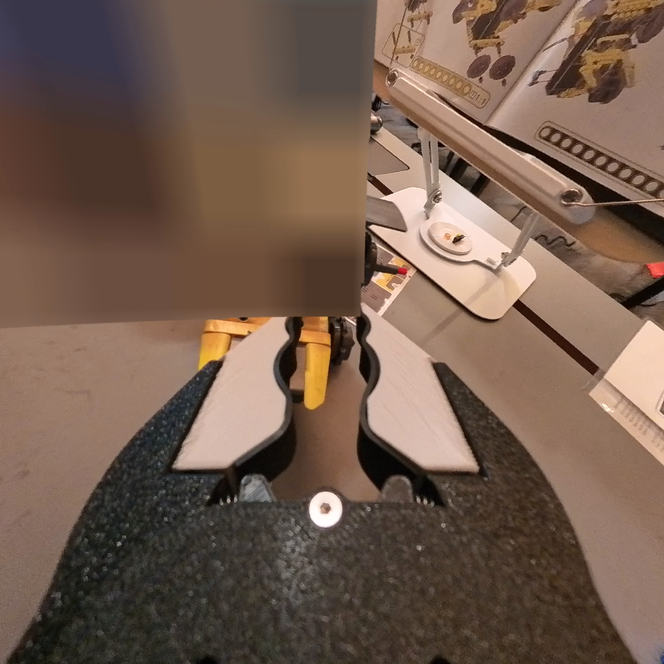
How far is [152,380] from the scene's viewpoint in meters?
0.198

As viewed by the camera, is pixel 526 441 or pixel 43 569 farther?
pixel 526 441

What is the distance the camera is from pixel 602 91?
173 mm

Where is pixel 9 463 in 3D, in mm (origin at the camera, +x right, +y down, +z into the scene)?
(-181, 74, 156)

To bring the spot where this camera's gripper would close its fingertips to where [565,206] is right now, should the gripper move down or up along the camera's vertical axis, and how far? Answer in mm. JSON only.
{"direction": "up", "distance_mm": 72}

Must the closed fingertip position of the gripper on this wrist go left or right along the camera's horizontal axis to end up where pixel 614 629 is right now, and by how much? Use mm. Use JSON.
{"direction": "right", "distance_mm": 43}

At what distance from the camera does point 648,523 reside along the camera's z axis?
22.0 centimetres

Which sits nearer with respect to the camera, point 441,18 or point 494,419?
point 494,419

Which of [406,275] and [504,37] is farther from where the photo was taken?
[406,275]

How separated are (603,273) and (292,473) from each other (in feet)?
8.749

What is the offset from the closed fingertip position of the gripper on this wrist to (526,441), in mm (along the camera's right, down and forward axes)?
(166, 108, 85)

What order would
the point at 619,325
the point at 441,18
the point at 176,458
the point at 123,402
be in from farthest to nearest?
the point at 619,325, the point at 441,18, the point at 123,402, the point at 176,458

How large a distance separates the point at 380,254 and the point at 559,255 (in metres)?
2.270

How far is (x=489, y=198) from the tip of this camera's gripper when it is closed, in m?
2.632

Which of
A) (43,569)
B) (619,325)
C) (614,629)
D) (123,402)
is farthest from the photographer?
(619,325)

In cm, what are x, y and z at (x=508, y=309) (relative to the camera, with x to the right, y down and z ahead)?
(20.6, -2.7, 32.6)

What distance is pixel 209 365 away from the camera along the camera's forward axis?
9.2 cm

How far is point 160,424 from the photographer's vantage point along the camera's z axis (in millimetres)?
72

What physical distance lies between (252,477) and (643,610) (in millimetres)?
299

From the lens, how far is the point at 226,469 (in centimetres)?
6.2

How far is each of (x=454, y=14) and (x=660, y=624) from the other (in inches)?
18.36

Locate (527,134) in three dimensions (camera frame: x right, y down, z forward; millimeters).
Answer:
(141, -143, 201)

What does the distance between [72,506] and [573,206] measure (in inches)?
13.90

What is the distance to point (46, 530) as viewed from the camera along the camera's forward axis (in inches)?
5.71

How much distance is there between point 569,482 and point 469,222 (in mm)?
349

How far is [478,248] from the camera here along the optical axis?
0.382 metres

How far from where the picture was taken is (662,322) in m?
1.765
